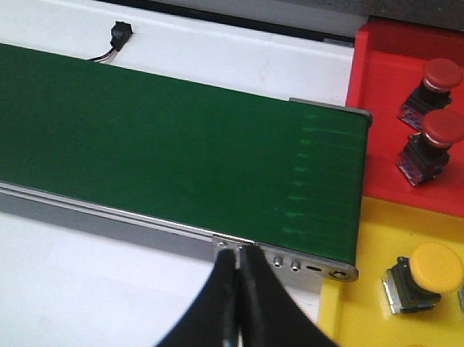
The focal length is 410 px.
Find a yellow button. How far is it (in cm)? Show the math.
Pixel: (436, 267)
Endpoints: (410, 268), (462, 268)
Size in pixels = 462 - 410 = 52 px
Real size: about 3.6 cm
Distance = focal length * real size / size in pixels = 410 * 3.6 / 52 = 28.4 cm
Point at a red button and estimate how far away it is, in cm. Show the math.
Pixel: (443, 74)
Endpoints: (423, 73), (462, 73)
Size in pixels = 462 - 423 = 39 px
Real size: about 3.6 cm
Distance = focal length * real size / size in pixels = 410 * 3.6 / 39 = 37.8 cm
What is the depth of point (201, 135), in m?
0.366
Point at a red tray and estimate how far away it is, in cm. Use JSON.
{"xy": [392, 50], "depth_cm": 51.2}
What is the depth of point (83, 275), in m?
0.371
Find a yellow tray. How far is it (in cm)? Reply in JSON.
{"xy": [357, 318], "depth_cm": 34.8}
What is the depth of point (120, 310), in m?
0.355
